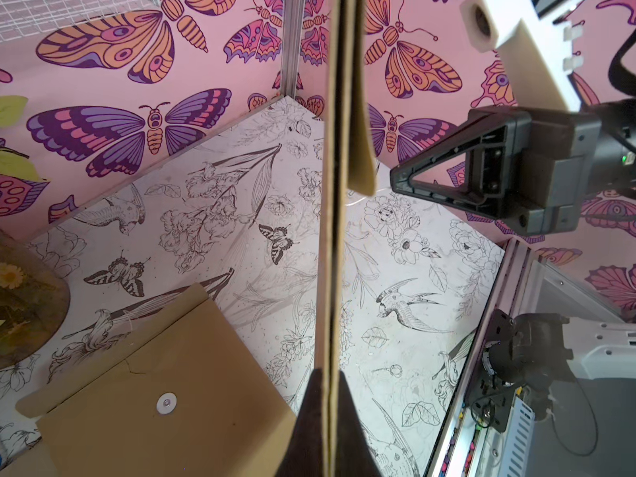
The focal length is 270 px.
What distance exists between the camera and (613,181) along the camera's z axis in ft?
0.54

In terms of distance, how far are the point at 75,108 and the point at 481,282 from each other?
31.86 inches

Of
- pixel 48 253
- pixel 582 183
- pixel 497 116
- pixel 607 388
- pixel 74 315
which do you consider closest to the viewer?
pixel 582 183

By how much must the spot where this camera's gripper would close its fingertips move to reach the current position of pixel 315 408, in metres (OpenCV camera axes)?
(-0.005, -0.005, -0.021)

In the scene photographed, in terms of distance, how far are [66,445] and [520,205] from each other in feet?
1.78

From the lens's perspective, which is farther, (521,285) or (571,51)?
(521,285)

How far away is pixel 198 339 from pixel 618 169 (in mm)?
504

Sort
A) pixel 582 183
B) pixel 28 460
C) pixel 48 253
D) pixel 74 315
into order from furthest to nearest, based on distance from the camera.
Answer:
1. pixel 48 253
2. pixel 74 315
3. pixel 28 460
4. pixel 582 183

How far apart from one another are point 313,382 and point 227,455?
0.39m

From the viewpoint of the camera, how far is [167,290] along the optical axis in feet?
1.53

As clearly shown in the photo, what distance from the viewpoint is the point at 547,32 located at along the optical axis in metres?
0.14

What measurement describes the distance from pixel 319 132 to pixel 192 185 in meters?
0.35

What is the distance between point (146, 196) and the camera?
1.790 feet

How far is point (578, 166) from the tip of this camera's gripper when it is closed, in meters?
0.17

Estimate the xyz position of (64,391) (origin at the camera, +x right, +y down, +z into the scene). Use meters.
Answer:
(-0.328, 0.187, 0.366)

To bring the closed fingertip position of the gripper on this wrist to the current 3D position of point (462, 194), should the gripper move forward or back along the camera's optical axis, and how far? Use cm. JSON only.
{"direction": "forward", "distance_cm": 10.1}

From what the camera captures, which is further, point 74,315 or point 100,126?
point 100,126

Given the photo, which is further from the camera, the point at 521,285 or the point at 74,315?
the point at 521,285

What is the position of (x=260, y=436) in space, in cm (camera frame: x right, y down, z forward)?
(-8.0, 26.2, 38.9)

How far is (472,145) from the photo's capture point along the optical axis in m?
0.17

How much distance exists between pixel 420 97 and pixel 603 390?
0.66 metres

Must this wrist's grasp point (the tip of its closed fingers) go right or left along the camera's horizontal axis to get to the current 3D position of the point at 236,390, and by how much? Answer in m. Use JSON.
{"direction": "left", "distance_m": 0.125}

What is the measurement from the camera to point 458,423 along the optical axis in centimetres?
43.6

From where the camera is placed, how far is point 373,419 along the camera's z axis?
1.382ft

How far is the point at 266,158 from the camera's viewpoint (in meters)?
0.65

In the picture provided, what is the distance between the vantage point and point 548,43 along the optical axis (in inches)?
5.68

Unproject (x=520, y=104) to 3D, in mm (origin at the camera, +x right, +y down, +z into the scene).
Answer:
(141, -88, 179)
